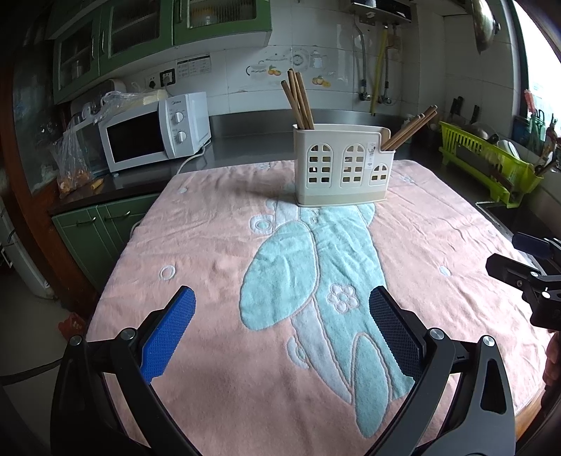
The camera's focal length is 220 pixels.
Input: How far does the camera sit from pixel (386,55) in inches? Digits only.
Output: 32
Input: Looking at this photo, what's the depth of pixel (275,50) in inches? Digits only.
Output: 32
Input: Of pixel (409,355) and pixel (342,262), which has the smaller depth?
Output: pixel (409,355)
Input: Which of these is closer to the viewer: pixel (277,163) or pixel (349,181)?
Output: pixel (349,181)
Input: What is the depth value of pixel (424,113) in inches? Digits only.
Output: 11
